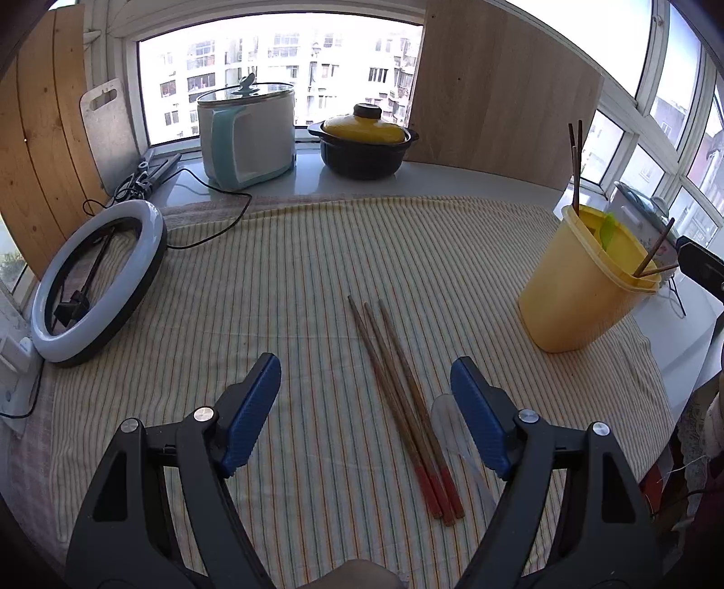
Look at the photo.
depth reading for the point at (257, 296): 11 inches
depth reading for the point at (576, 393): 9 inches
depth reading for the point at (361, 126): 16 inches
